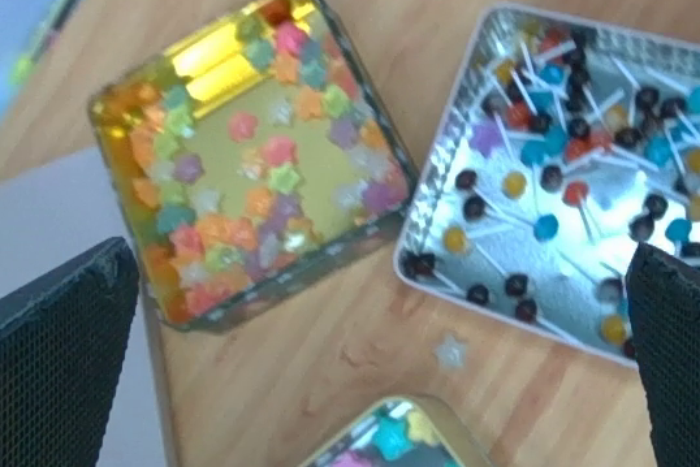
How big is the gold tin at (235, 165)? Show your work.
Actual span ≈ 18.5 cm
Endpoints: (126, 225), (372, 90)
Span in the image = √((372 − 126)² + (225 − 90)²) = 281 px
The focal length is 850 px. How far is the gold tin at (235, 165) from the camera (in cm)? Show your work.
Depth = focal length × actual span / span in the image = 850 × 18.5 / 281 = 56.0 cm
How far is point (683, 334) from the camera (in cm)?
11.8
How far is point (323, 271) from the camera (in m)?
0.524
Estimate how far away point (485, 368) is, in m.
0.489
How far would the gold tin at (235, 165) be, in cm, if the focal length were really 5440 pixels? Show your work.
Depth = focal length × actual span / span in the image = 5440 × 18.5 / 281 = 358.1 cm
